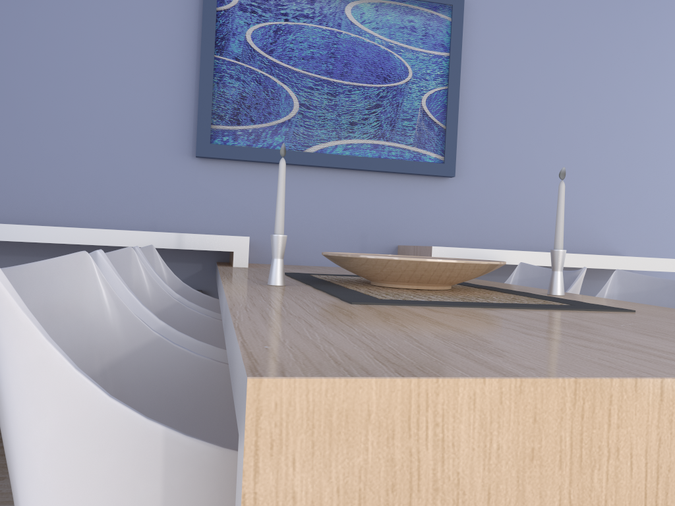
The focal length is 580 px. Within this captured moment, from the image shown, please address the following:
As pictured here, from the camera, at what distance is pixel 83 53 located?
2.59 m

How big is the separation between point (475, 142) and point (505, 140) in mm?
166

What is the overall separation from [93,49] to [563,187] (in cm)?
211

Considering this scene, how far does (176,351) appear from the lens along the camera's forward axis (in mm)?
1011

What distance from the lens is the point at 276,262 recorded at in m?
1.41

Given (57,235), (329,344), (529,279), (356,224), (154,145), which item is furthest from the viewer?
(356,224)

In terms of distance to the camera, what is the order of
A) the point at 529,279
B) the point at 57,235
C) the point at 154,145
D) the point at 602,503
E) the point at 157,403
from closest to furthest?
the point at 602,503 < the point at 157,403 < the point at 57,235 < the point at 529,279 < the point at 154,145

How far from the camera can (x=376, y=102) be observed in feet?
9.21

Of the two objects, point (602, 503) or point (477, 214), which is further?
point (477, 214)

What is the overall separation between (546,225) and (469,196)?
0.46 metres

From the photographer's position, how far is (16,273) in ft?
2.62

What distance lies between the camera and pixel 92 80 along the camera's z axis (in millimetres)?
2599

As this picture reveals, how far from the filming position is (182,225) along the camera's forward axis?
2.70 meters

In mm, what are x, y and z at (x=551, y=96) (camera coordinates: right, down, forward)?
(1127, -825, 3079)

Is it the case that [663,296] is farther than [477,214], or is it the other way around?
[477,214]

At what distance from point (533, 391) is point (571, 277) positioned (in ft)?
5.97

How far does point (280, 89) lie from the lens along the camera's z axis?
8.88 feet

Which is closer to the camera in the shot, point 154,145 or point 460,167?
point 154,145

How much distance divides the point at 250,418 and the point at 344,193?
2.45 metres

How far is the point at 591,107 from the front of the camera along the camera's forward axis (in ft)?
10.3

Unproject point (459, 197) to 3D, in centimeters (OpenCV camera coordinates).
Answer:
(62, -28, 298)

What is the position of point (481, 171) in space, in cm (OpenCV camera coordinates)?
(74, -42, 300)

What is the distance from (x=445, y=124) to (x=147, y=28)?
1.46 m
